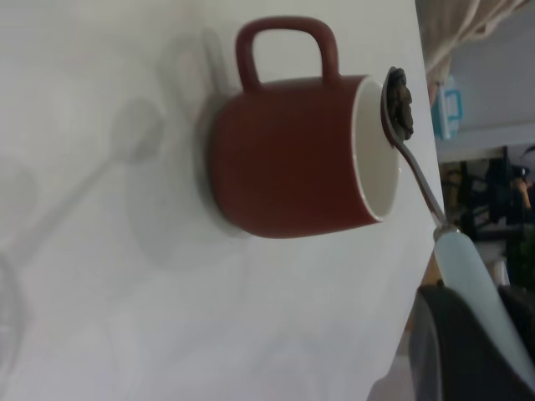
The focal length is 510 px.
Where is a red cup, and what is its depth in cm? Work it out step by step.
Position in the image: (305, 160)
Endpoints: (305, 17), (305, 236)
Size in the image = 236 − 17 = 219 px
True size ≈ 11.3 cm
Depth = focal length × true size / size in the image = 510 × 11.3 / 219 = 26.3 cm
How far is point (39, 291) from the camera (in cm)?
19.5
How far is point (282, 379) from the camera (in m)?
0.350
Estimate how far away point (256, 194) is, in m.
0.263
